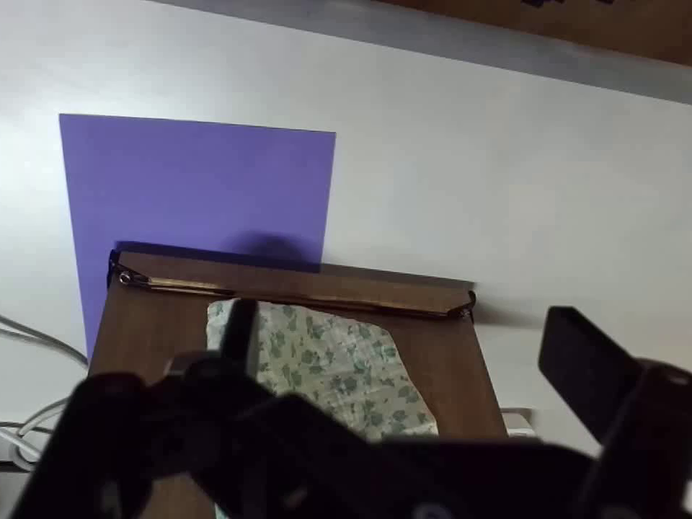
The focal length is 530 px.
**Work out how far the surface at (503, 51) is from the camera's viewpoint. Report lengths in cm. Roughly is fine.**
roughly 53 cm

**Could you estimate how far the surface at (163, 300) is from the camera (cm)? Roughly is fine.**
roughly 52 cm

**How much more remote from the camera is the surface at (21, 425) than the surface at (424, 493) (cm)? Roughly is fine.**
roughly 55 cm

